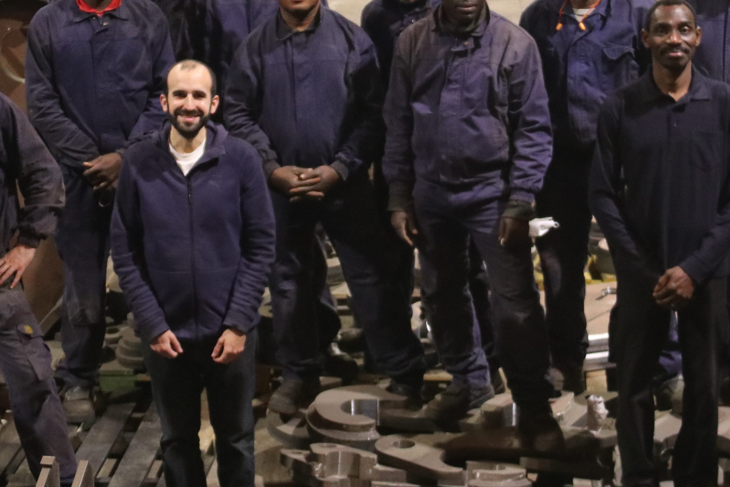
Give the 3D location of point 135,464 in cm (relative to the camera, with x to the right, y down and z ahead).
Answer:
(-81, 78, 603)

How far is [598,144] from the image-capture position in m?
5.44

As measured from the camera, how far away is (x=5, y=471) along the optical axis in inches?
238

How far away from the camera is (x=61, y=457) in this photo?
18.5 feet

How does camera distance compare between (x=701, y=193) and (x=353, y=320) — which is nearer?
(x=701, y=193)

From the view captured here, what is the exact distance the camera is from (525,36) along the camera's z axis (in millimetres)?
5803

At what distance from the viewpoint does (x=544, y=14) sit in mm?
6157

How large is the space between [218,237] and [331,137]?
0.85 meters

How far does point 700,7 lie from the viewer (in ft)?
20.1

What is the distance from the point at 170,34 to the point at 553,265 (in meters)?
1.75

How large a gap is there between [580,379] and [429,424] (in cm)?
76

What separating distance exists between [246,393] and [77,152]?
48.5 inches

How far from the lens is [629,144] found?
5.38 metres

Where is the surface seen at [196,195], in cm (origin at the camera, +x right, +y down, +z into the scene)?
(-52, -15, 524)

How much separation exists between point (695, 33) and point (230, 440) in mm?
1968

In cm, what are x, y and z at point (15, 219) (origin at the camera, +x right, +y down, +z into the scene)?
(-116, -8, 559)

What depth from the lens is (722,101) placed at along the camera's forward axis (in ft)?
17.4

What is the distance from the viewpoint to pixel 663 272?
5419mm

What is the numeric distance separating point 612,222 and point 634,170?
18cm

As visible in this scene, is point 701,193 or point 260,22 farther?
point 260,22
